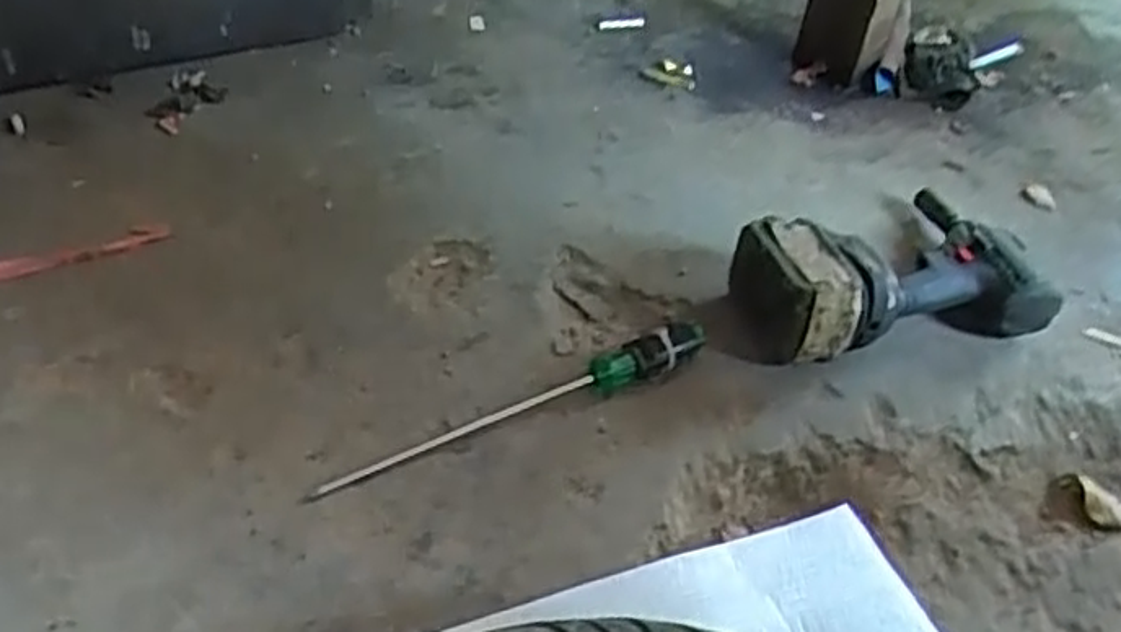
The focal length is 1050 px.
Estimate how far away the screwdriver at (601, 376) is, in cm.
80.0
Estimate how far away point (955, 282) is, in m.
0.877
